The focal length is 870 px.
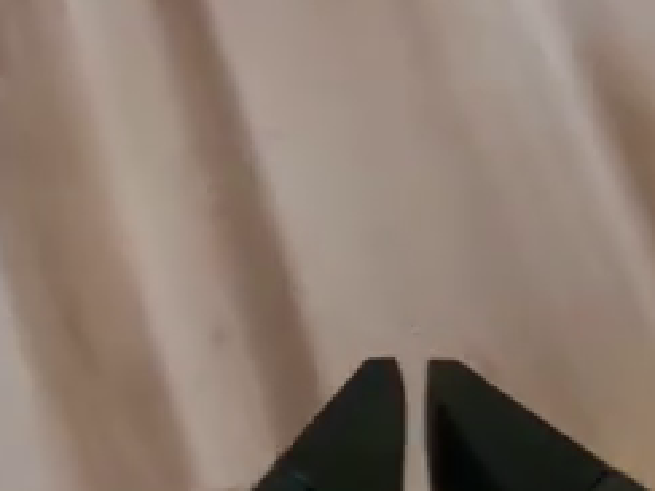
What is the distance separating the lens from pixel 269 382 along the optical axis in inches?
9.28

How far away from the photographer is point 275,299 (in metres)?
0.24

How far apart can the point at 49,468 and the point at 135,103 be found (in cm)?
10.9

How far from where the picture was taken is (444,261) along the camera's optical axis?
22.5 cm

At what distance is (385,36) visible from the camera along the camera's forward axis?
235 mm

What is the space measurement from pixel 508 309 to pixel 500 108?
0.05m

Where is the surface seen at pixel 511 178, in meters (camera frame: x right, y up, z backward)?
(0.047, 0.017, -0.222)

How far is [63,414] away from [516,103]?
155 mm

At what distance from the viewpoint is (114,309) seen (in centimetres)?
25.2

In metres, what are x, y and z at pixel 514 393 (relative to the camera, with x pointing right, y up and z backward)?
(0.047, -0.037, -0.217)

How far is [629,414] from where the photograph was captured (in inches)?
8.19

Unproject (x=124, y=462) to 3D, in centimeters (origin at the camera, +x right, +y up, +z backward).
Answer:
(-5.7, -6.1, -24.6)

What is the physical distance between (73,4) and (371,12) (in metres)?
0.09

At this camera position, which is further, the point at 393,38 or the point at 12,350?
the point at 12,350

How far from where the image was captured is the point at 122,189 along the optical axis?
255 millimetres

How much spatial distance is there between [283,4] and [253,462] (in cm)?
12.7

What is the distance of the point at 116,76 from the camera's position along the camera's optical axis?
0.846 feet

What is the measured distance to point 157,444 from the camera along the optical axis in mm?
244

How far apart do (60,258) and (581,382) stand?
0.15m
